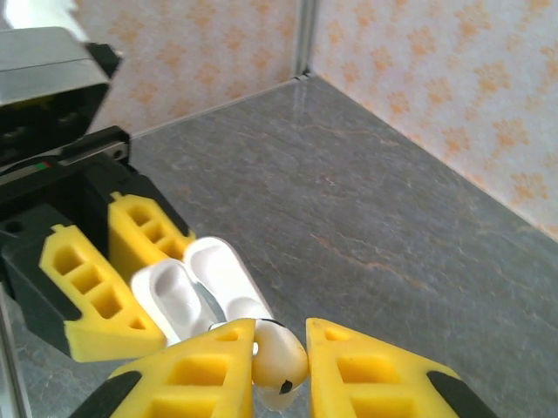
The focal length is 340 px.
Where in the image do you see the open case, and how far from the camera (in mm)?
(202, 288), 151 mm

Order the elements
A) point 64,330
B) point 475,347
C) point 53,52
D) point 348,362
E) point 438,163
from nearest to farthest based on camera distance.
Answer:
point 348,362, point 53,52, point 64,330, point 475,347, point 438,163

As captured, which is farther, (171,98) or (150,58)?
(171,98)

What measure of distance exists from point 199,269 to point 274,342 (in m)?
0.070

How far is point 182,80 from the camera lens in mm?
718

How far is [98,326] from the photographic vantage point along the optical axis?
5.11 inches

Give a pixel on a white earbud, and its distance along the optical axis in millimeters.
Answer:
[281,359], 87 millimeters

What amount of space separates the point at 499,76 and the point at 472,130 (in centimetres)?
9.8

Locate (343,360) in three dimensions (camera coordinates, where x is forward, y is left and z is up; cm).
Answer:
(6.9, -1.2, -3.1)

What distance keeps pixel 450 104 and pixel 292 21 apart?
41.3cm

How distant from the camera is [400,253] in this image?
501 mm

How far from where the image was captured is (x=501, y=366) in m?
0.404

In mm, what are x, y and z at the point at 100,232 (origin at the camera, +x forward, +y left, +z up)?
(168, 90, -13)

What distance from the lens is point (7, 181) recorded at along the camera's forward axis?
13.8cm

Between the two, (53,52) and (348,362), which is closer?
(348,362)

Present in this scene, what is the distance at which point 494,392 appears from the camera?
0.386 m

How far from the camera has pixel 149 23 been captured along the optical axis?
608 mm

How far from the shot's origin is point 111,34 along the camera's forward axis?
22.84 inches

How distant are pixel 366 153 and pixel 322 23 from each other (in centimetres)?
35.9
